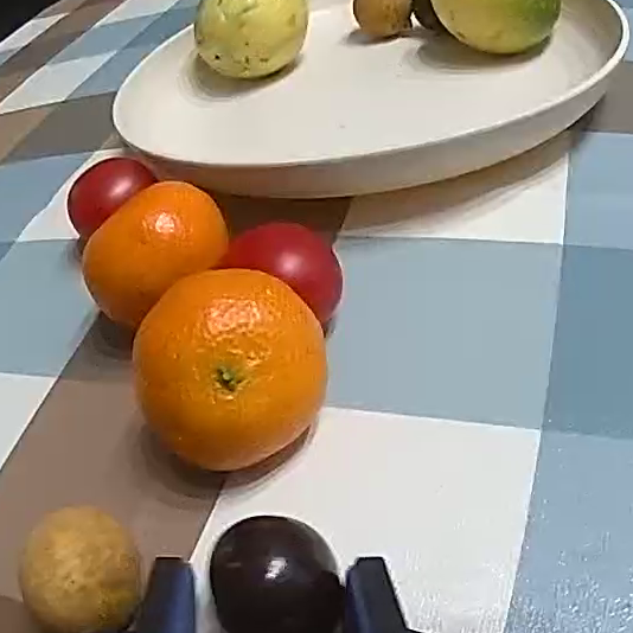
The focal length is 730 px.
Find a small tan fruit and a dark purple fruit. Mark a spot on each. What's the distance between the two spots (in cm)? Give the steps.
Small tan fruit: pixel (83, 576), depth ≈ 13.0 cm
Dark purple fruit: pixel (274, 570), depth ≈ 11.8 cm
Offset in the image plane ≈ 3.6 cm
Depth offset = 13.0 − 11.8 = 1.2 cm
Distance = √(offset in the image plane² + depth offset²) = √(3.6² + 1.2²) = 3.8 cm
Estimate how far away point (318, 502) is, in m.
0.153
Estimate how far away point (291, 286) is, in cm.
16.6
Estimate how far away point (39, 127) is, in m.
0.349
